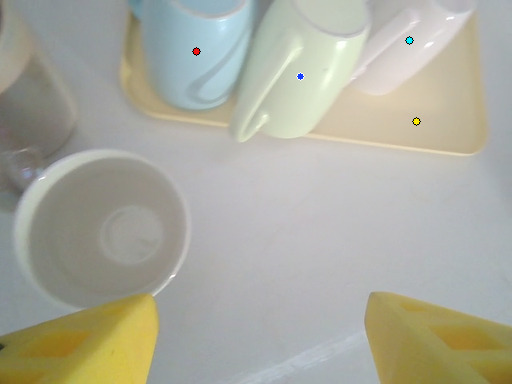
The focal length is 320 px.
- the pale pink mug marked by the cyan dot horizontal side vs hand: Right.
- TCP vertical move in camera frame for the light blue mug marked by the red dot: Up.
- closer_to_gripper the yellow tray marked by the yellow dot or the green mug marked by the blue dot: The green mug.
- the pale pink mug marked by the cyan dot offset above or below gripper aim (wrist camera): 7.3 centimetres up.
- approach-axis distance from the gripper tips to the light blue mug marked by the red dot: 14.7 centimetres.
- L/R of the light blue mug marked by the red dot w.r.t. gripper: Left.
